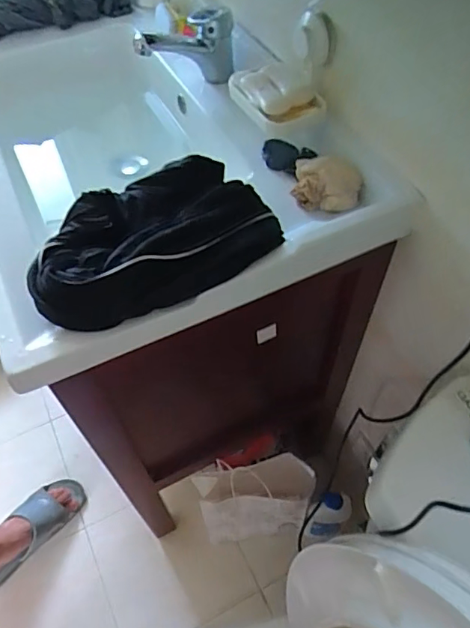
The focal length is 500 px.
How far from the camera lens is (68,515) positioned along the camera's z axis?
45.17 inches

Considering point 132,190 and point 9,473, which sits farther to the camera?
point 9,473

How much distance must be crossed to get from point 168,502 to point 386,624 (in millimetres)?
810

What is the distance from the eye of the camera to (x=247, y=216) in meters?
0.53

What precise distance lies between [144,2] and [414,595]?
1.01 m

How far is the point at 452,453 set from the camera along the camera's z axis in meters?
0.53

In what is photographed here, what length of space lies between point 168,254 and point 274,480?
62.5 cm

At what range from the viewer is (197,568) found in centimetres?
112.0

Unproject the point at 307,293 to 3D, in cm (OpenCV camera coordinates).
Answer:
(11.3, -3.2, 78.6)

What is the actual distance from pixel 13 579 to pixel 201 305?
1.00m

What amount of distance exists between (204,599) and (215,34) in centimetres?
109.8

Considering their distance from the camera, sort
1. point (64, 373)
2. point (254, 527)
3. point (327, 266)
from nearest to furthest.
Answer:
point (64, 373)
point (327, 266)
point (254, 527)

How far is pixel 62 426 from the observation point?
1.28 metres

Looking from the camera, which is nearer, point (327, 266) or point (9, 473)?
point (327, 266)

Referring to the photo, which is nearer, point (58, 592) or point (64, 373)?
point (64, 373)

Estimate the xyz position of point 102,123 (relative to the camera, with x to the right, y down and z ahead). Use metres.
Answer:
(-0.271, -0.388, 1.021)

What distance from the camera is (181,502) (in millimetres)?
1181

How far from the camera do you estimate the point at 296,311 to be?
813 mm

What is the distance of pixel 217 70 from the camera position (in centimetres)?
76.9

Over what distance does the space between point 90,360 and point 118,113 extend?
687 millimetres

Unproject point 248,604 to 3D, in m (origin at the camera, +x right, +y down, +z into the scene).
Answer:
(0.030, 0.625, 1.078)

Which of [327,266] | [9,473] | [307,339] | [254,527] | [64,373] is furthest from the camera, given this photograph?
[9,473]

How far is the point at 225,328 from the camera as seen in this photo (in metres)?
0.81
